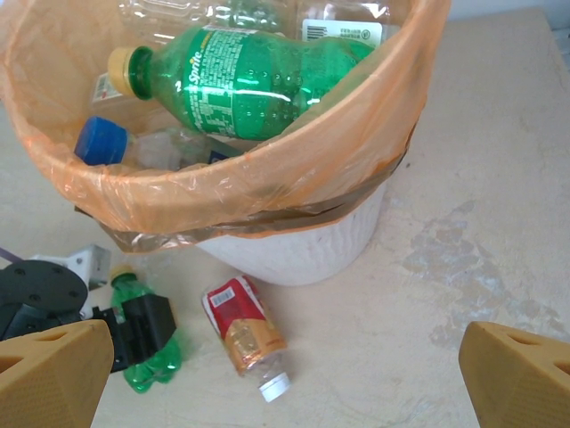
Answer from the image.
Drawing a vertical line through the green bottle at (x=230, y=82), how many of the yellow cap at (x=119, y=58) and the green bottle at (x=230, y=82) lie strictly to its left in the picture: none or one?
Options: one | none
Answer: one
A curtain drawn across the picture starting from the left side would cover which first, the green bottle at (x=230, y=82) or the yellow cap at (x=119, y=58)?
Options: the yellow cap | the green bottle
Answer: the yellow cap
